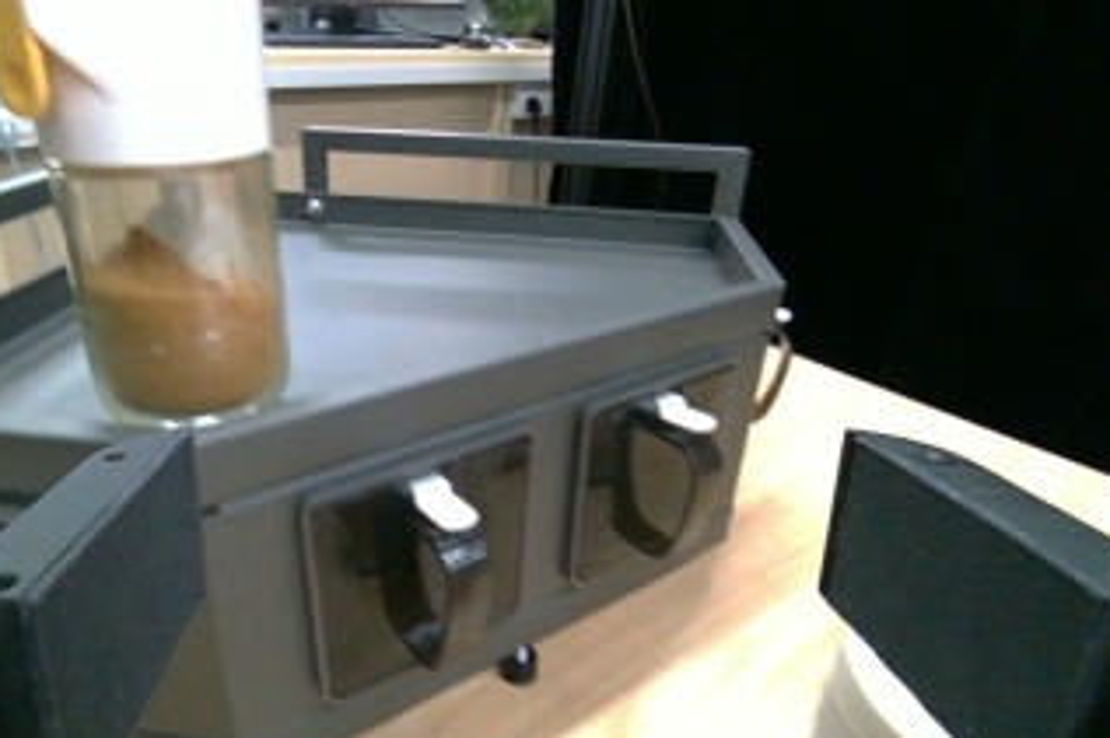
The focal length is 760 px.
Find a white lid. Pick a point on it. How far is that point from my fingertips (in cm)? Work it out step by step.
Where the fingertips would meet: pixel (509, 471), depth ≈ 11.4 cm
White lid: pixel (159, 96), depth ≈ 16.4 cm
Ahead = object depth - fingertip depth = 16.4 - 11.4 = 5.0 cm
Right of the fingertips ≈ -7.1 cm
Down from the fingertips ≈ -7.8 cm
Distance = √(ahead² + right² + down²) = √(5.0² + (-7.1)² + (-7.8)²) = 11.7 cm
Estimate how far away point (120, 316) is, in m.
0.186
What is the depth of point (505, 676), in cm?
30.2
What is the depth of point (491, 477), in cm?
23.7
